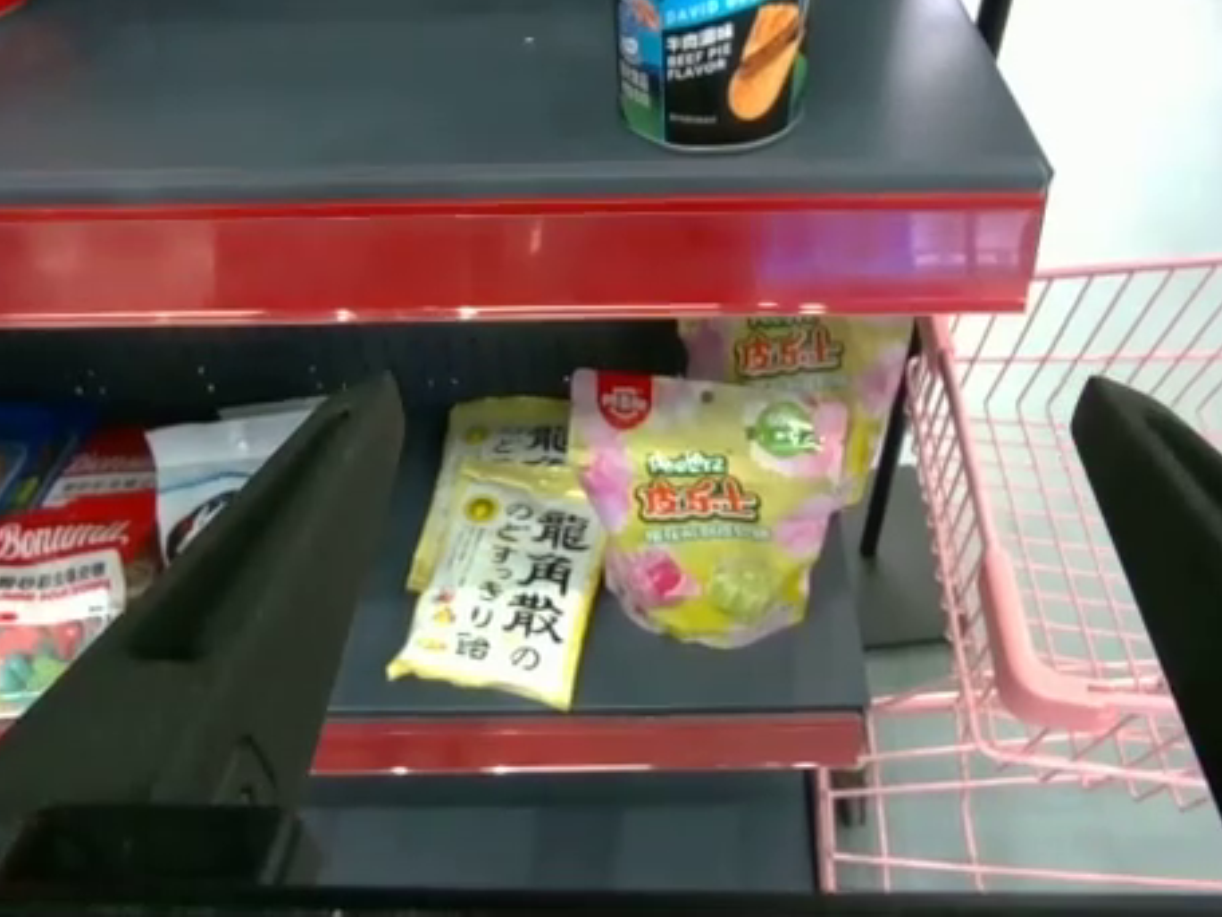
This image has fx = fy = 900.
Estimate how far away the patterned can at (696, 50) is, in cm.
29.2
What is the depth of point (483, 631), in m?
0.63
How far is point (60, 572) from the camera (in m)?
0.66
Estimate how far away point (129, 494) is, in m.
0.70
